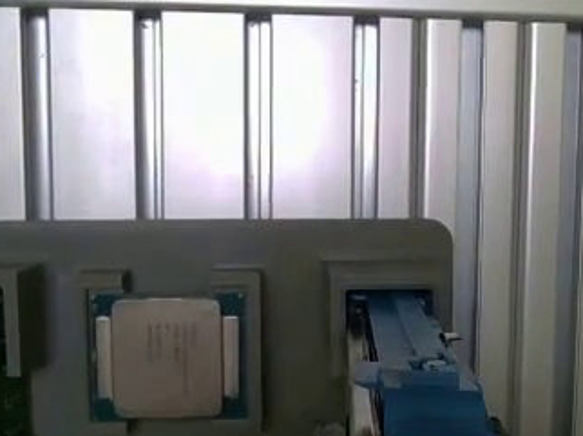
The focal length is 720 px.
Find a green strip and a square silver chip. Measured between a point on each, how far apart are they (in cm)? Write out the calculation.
Green strip: at (11, 407), depth ≈ 24.6 cm
Square silver chip: at (167, 339), depth ≈ 24.4 cm
Offset in the image plane ≈ 6.0 cm
Depth offset = 24.6 − 24.4 = 0.2 cm
Distance = √(offset in the image plane² + depth offset²) = √(6.0² + 0.2²) = 6.0 cm
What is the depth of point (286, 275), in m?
0.258
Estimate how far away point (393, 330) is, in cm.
20.2
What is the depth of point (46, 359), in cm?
25.0
